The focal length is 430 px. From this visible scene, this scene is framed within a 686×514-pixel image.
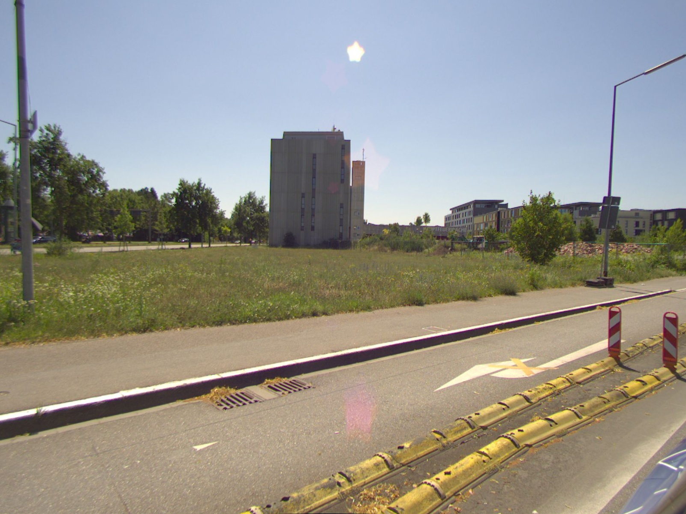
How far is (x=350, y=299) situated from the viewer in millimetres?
9440

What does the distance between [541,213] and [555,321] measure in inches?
921

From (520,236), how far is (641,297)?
17633 mm

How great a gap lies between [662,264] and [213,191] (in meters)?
65.7

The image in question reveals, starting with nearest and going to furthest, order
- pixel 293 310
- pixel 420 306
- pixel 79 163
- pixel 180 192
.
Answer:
pixel 293 310, pixel 420 306, pixel 79 163, pixel 180 192

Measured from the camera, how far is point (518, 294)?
42.7 ft

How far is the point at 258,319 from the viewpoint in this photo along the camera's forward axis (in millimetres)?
7497

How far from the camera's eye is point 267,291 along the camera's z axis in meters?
9.74

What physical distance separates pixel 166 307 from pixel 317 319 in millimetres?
2779

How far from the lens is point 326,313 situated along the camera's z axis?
8.47 m

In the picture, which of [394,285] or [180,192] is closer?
[394,285]

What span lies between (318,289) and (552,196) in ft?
82.9

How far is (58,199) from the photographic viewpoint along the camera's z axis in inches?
1338

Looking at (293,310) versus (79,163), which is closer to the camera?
(293,310)

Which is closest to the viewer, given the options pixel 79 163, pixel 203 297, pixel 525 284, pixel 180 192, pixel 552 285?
pixel 203 297

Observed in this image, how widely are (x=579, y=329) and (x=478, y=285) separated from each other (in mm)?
3551

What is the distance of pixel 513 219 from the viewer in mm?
30788

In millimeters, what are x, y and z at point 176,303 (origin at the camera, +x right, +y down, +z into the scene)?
(-3011, 809, 7601)

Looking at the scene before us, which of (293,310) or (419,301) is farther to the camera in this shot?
(419,301)

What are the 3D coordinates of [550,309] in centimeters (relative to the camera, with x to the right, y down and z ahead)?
(492, 120, 1027)

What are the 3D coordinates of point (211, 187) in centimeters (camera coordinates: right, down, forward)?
(-2342, -1189, 7465)

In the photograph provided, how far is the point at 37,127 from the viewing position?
20.5 ft

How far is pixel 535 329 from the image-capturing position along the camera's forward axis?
8.36 metres
